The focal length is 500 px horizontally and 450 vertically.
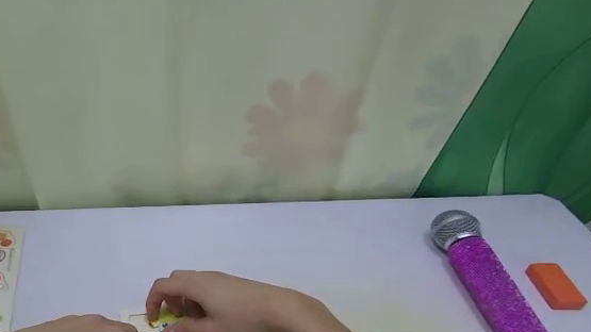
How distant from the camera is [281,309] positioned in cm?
41.2

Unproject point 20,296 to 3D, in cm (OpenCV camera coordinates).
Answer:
(-29.0, 15.0, 47.0)

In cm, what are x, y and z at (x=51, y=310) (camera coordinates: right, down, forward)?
(-25.1, 16.3, 46.7)

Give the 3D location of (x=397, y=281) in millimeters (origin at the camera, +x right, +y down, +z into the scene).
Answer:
(114, 145, 599)

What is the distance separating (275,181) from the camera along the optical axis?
70.6 cm

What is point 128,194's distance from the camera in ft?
2.119

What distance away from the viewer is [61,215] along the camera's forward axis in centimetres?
60.3

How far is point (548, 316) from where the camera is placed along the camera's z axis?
22.93 inches

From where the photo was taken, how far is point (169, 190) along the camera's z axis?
2.193 feet

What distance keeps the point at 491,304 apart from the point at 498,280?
0.104 feet

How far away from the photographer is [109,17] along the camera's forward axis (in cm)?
52.1

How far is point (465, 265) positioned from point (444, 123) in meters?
0.211

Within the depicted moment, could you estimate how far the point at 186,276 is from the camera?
0.461 meters

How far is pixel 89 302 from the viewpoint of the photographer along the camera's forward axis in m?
0.483
